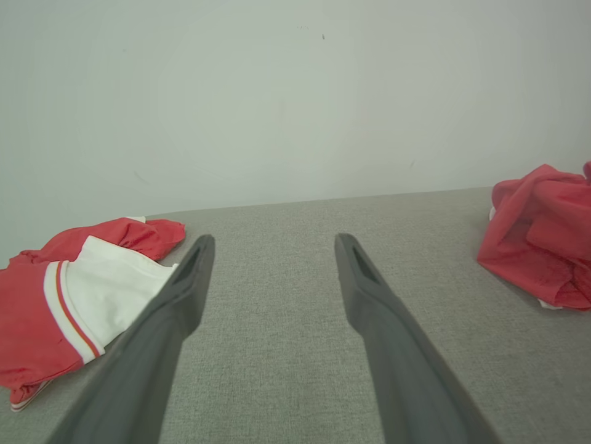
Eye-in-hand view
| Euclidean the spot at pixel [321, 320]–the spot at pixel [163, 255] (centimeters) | 21.9 |
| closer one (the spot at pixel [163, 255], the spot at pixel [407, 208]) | spot at pixel [163, 255] |
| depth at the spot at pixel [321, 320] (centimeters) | 25.7 |
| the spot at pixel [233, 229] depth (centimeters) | 41.9 |
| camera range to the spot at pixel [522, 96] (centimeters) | 62.5 |
